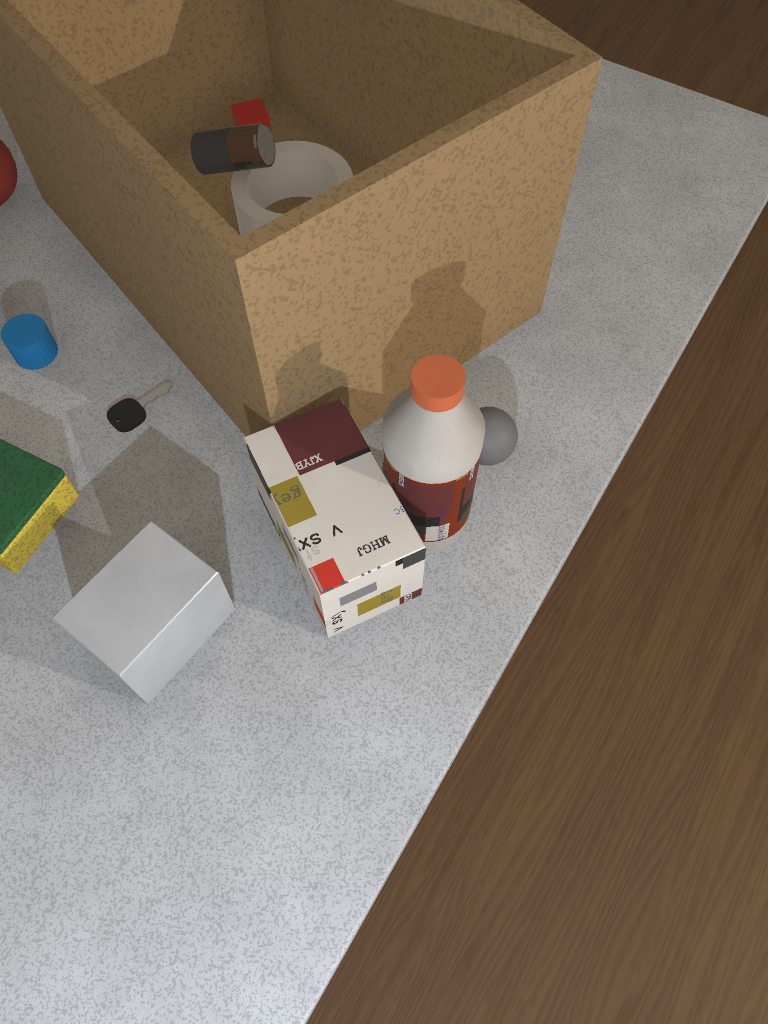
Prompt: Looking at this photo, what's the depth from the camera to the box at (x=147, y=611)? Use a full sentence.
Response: The range from the camera to the box at (x=147, y=611) is 19.1 inches.

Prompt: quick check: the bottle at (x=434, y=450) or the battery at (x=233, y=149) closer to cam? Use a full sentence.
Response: For the bottle at (x=434, y=450) versus the battery at (x=233, y=149), closer to the camera is the bottle.

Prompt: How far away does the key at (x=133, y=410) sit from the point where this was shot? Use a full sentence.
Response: The picture puts the key at (x=133, y=410) at a depth of 24.6 inches.

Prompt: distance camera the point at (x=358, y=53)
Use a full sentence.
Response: The depth of the point at (x=358, y=53) is 25.7 inches.

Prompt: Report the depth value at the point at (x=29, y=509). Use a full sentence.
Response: From the viewpoint of this photo, the point at (x=29, y=509) is 21.6 inches away.

